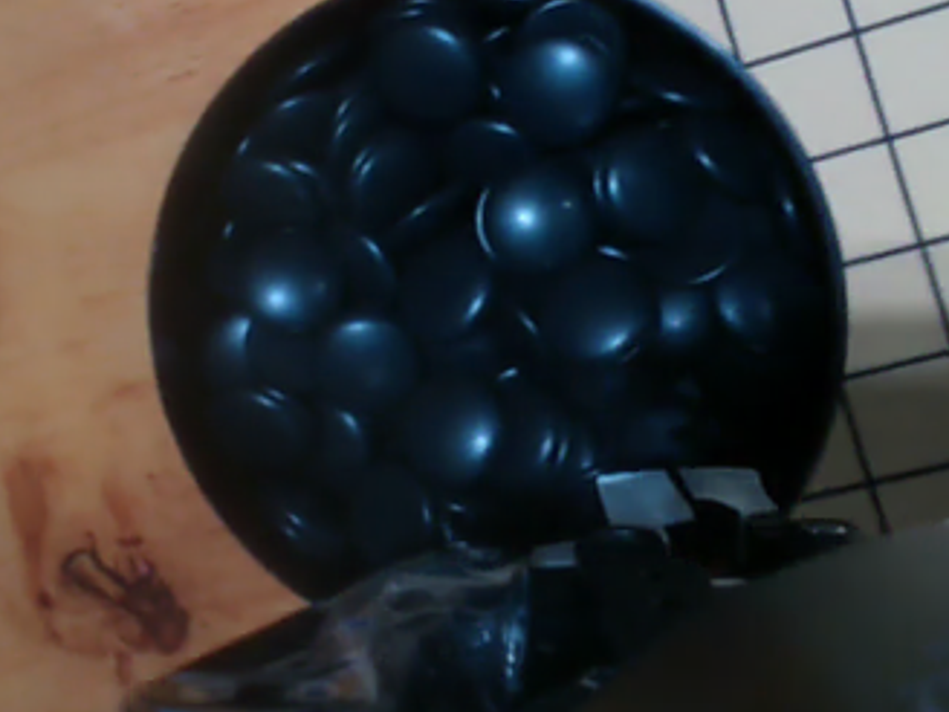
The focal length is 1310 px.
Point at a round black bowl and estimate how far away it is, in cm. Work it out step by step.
Position in the image: (499, 276)
Edge pixels: (150, 323), (821, 194)
Size in pixels = √((821 - 150)² + (323 - 194)²) = 683 px
Actual size ≈ 12.6 cm
Depth = focal length · actual size / size in pixels = 1310 · 12.6 / 683 = 24.2 cm
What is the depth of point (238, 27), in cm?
29.4
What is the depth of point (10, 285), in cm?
30.8
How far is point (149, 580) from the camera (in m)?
0.305
